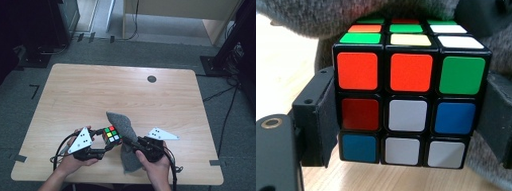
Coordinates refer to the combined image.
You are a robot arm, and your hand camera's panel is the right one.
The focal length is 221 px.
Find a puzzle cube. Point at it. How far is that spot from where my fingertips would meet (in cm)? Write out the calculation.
Where the fingertips would meet: at (401, 92), depth ~ 11.4 cm
Puzzle cube: at (411, 103), depth ~ 8.3 cm
Ahead = object depth - fingertip depth = 8.3 - 11.4 = -3.1 cm
Right of the fingertips ~ 0.1 cm
Down from the fingertips ~ 0.2 cm
Total distance = sqrt(ahead**2 + right**2 + down**2) = sqrt((-3.1)**2 + 0.1**2 + 0.2**2) = 3.1 cm
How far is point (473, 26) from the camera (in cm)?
11.7
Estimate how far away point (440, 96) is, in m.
0.08
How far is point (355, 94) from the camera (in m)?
0.08
